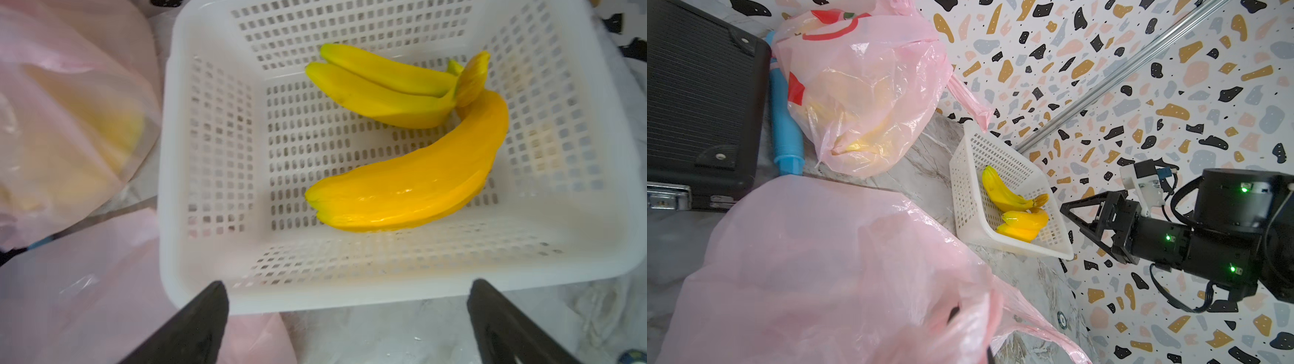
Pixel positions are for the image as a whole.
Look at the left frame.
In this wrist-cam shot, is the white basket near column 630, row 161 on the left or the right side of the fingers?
Right

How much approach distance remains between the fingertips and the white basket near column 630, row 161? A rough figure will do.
9 cm

